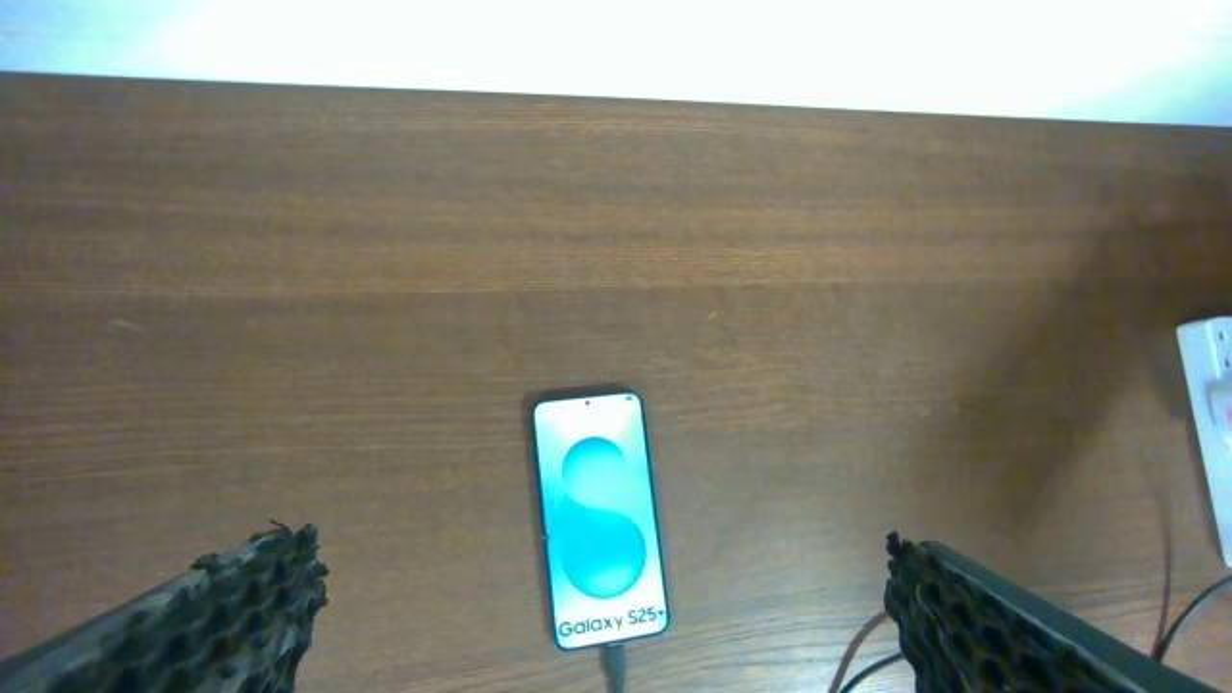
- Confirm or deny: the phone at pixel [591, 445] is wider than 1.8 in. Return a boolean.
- True
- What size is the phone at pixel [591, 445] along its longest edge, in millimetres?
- Around 158 mm.
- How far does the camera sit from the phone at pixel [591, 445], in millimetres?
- Around 413 mm.
